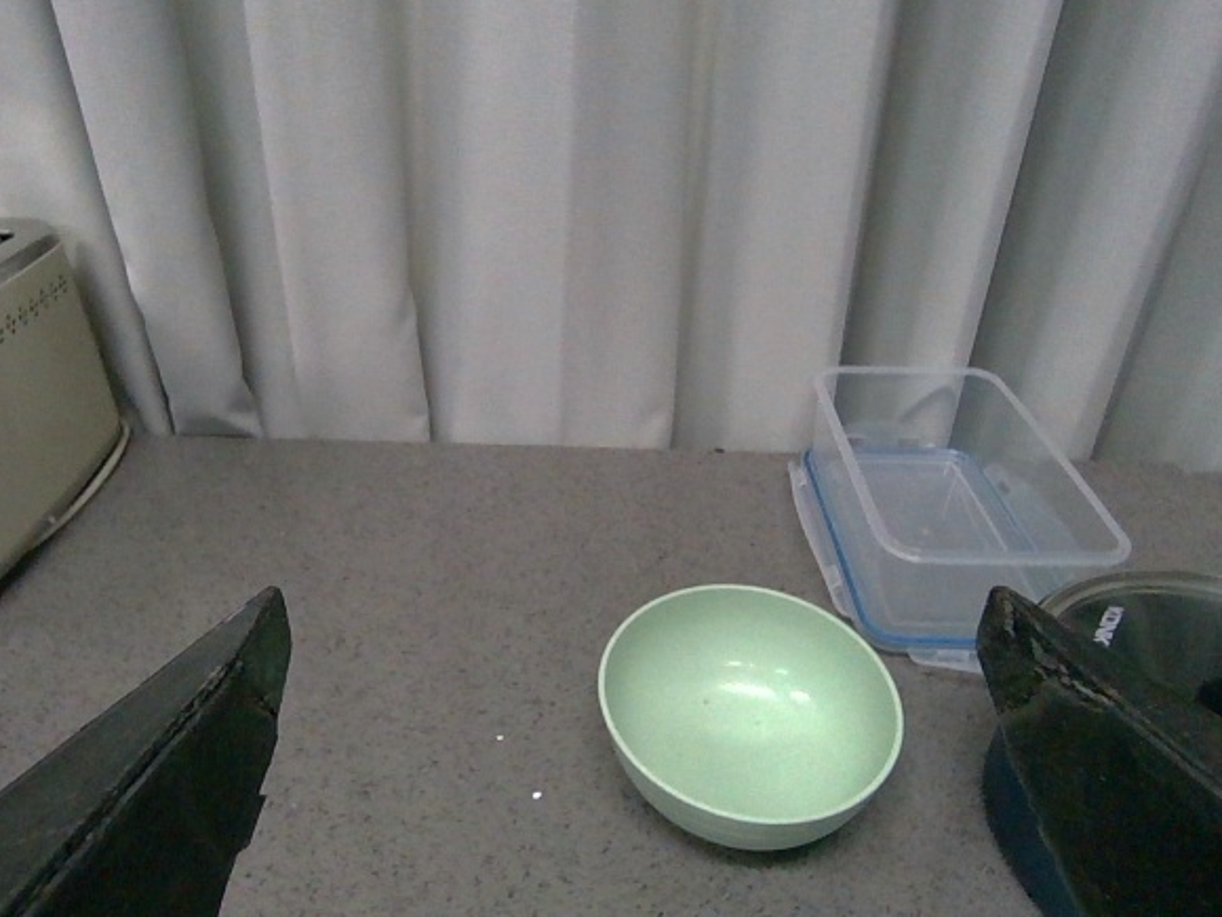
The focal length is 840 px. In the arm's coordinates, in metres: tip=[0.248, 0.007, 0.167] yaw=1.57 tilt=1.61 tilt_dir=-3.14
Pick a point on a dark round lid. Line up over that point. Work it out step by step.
Dark round lid: pixel (1161, 633)
Going straight down, the gripper lands: below the picture
Gap right in the picture ≈ 0.275 m
Gap up in the picture ≈ 0.225 m
Picture right, in the arm's axes = (cos(yaw), sin(yaw)) = (cos(1.57), sin(1.57)) = (0.001, 1.000)
Picture up, in the arm's axes = (-sin(yaw), cos(yaw)) = (-1.000, 0.001)
Move = gap right × picture right + gap up × picture up = 0.275 × (0.001, 1.000) + 0.225 × (-1.000, 0.001) = (-0.225, 0.275) m
New position = tip + move = (0.248, 0.007) + (-0.225, 0.275) = (0.023, 0.282) m
Length of the move = √((-0.225)² + 0.275²) = 0.355 m
Already lined up (within 0.02 m)? 0.355 ≥ 0.02, so no
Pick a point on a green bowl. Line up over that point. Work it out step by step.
Green bowl: pixel (749, 713)
Going straight down, the gripper lands: below the picture
Gap right in the picture ≈ 0.085 m
Gap up in the picture ≈ 0.232 m
Picture right, in the arm's axes = (cos(yaw), sin(yaw)) = (cos(1.57), sin(1.57)) = (0.001, 1.000)
Picture up, in the arm's axes = (-sin(yaw), cos(yaw)) = (-1.000, 0.001)
Move = gap right × picture right + gap up × picture up = 0.085 × (0.001, 1.000) + 0.232 × (-1.000, 0.001) = (-0.232, 0.085) m
New position = tip + move = (0.248, 0.007) + (-0.232, 0.085) = (0.016, 0.092) m
Length of the move = √((-0.232)² + 0.085²) = 0.247 m
Already lined up (within 0.02 m)? 0.247 ≥ 0.02, so no
